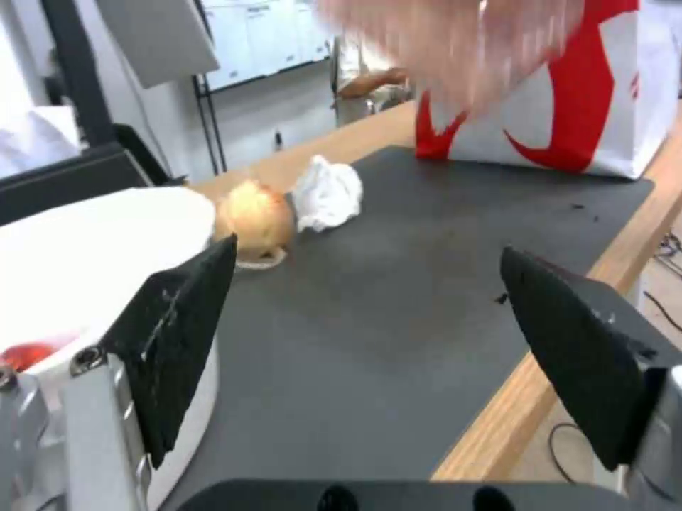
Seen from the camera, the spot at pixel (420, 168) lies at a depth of 53cm.
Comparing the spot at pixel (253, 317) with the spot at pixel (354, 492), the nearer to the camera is the spot at pixel (354, 492).
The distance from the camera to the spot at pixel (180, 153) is 264cm.
